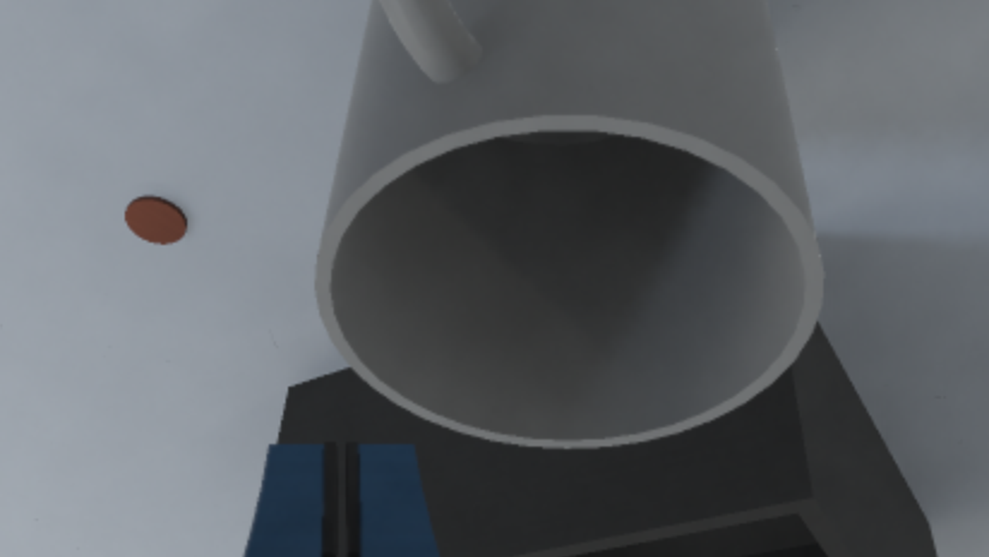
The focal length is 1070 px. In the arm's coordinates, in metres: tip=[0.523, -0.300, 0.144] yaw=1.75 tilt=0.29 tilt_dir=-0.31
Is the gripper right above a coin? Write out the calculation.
Coin: at (154, 219)
Going straight down, the gripper lands at: (411, 31)
Offset right in the image ≈ -0.083 m
Offset up in the image ≈ -0.139 m
Image right, in the arm's axes = (cos(yaw), sin(yaw)) = (cos(1.75), sin(1.75)) = (-0.178, 0.984)
Image up, in the arm's axes = (-sin(yaw), cos(yaw)) = (-0.984, -0.178)
Move = offset right * image right + offset up * image up = -0.083 * (-0.178, 0.984) + (-0.139) * (-0.984, -0.178) = (0.152, -0.057) m
New position = tip + move = (0.523, -0.300) + (0.152, -0.057) = (0.675, -0.357) m
Distance to move = sqrt(0.152^2 + (-0.057)^2) = 0.162 m
Lined up (within 0.02 m)? 0.162 >= 0.02, so no
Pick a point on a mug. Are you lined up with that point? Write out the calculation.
Mug: at (560, 226)
Going straight down, the gripper lands at: (411, 31)
Offset right in the image ≈ 0.038 m
Offset up in the image ≈ -0.092 m
Image right, in the arm's axes = (cos(yaw), sin(yaw)) = (cos(1.75), sin(1.75)) = (-0.178, 0.984)
Image up, in the arm's axes = (-sin(yaw), cos(yaw)) = (-0.984, -0.178)
Move = offset right * image right + offset up * image up = 0.038 * (-0.178, 0.984) + (-0.092) * (-0.984, -0.178) = (0.084, 0.054) m
New position = tip + move = (0.523, -0.300) + (0.084, 0.054) = (0.607, -0.246) m
Distance to move = sqrt(0.084^2 + 0.054^2) = 0.100 m
Lined up (within 0.02 m)? 0.100 >= 0.02, so no
